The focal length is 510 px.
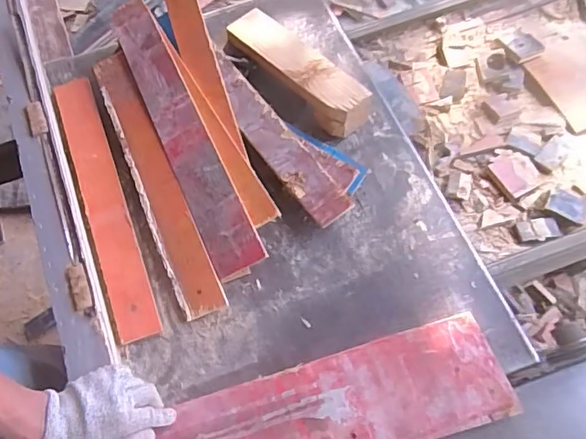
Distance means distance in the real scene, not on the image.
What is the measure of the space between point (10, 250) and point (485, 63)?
136.3 cm

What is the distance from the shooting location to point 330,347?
0.697 m

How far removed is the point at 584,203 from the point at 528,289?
458 millimetres

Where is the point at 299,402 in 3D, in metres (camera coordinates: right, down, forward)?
(0.003, 0.229, 0.648)

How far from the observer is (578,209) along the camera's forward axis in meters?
0.879

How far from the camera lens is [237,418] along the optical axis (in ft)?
2.079

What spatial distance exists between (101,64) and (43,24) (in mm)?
188

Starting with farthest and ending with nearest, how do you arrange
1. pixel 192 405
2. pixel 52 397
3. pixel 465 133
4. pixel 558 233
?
1. pixel 465 133
2. pixel 558 233
3. pixel 192 405
4. pixel 52 397

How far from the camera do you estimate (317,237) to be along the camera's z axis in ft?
2.481

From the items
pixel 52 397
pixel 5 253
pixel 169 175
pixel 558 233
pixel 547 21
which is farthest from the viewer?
pixel 5 253

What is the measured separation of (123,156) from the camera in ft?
2.506

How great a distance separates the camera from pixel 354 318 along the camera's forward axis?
28.14 inches

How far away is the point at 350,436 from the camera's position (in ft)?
2.090

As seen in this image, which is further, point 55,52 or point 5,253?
point 5,253

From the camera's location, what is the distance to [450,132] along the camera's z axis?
932mm

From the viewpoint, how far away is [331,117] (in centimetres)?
77.8

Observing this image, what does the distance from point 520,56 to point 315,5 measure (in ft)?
1.234

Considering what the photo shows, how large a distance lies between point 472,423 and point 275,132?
46.1cm

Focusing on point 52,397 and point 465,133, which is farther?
point 465,133

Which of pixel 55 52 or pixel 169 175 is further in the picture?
pixel 55 52

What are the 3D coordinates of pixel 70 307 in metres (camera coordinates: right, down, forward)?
(-0.288, 0.115, 0.622)

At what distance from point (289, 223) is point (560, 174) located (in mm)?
465

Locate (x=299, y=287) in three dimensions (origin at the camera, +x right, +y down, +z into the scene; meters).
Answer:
(0.004, 0.096, 0.723)
